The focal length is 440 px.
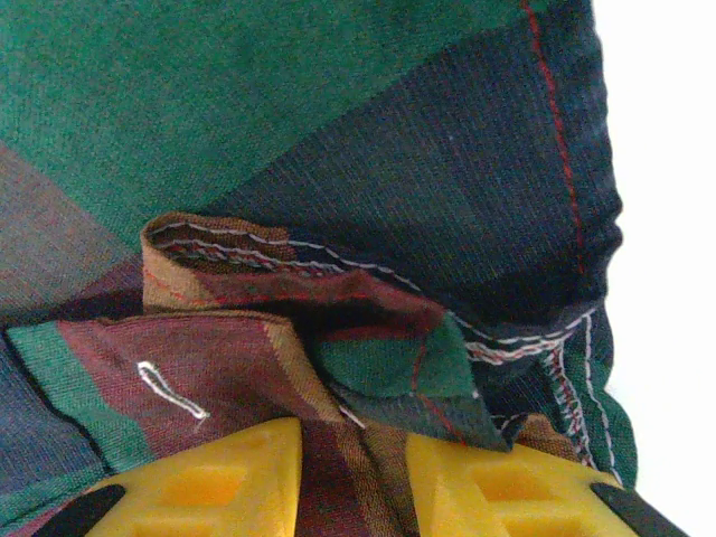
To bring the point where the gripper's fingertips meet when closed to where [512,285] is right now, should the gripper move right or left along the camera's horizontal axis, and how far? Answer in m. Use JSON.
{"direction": "right", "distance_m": 0.030}

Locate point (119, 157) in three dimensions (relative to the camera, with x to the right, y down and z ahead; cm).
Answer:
(-4.5, -2.2, 8.3)

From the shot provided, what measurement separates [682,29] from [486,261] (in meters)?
0.05

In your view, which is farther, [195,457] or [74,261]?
[74,261]

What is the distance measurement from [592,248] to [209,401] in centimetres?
8.5

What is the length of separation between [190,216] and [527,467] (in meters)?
0.07

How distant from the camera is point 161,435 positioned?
0.10 m

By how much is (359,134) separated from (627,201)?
0.05 meters

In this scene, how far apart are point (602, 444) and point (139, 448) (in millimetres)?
103

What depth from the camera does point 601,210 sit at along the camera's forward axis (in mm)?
82

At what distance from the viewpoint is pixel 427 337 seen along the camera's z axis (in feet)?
0.28

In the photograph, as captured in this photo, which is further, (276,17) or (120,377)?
(120,377)

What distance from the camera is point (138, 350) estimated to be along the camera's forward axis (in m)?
0.09

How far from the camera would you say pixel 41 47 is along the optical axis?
0.08 m

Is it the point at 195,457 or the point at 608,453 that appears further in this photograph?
the point at 608,453

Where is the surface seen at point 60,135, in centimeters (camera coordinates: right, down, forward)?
(-5.6, -2.6, 8.2)

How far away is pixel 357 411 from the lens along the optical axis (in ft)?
0.29

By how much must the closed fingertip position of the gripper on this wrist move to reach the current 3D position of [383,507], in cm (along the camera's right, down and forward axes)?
(0.5, 1.5, 0.1)

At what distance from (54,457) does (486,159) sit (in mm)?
115

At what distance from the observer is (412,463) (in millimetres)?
84

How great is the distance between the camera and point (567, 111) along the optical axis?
0.248 ft

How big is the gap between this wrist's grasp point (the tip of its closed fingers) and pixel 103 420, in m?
0.06

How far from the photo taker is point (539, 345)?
8.6cm

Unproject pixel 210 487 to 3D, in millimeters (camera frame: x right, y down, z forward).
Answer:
(-24, 35, 72)
